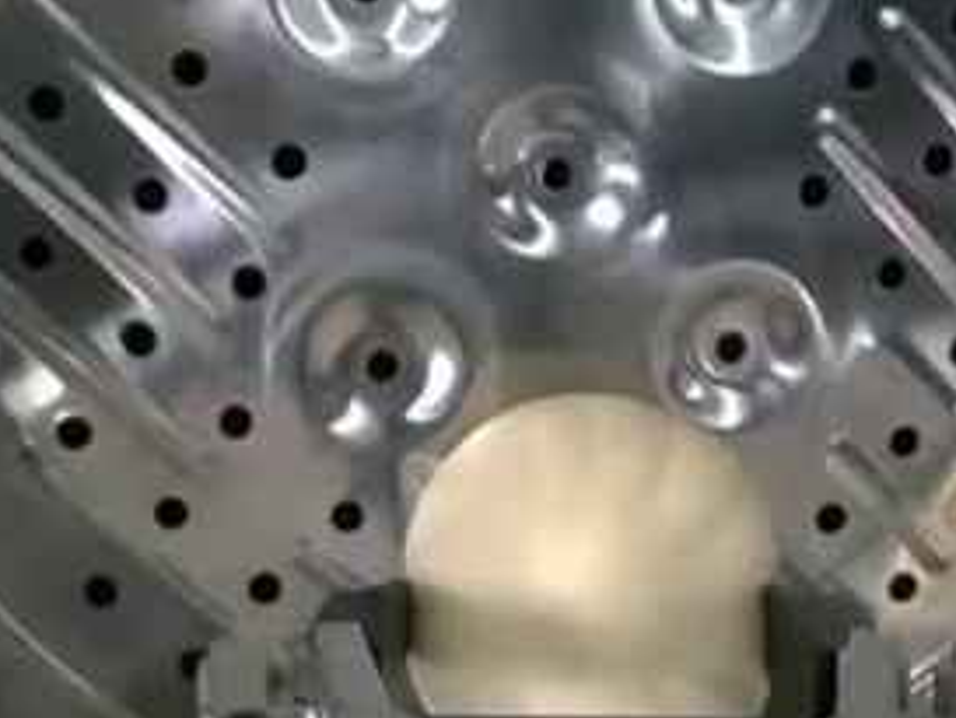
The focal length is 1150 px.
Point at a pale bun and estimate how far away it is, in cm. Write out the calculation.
Location: (583, 565)
Endpoints: (407, 555), (775, 555)
Size in the image = 775 - 407 = 368 px
Real size ≈ 7.5 cm
Distance = focal length × real size / size in the image = 1150 × 7.5 / 368 = 23.4 cm
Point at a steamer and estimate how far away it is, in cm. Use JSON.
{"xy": [96, 215], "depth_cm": 21.6}
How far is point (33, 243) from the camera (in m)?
0.217
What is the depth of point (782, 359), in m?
0.239
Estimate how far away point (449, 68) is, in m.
0.219
